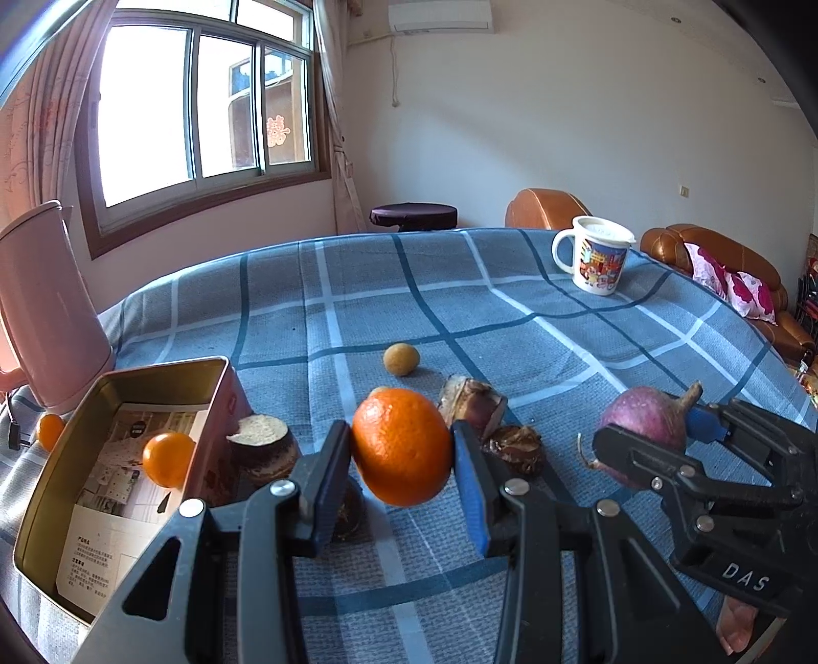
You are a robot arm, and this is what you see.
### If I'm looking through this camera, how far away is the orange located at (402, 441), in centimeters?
10 centimeters

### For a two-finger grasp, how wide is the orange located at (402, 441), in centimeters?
4 centimeters

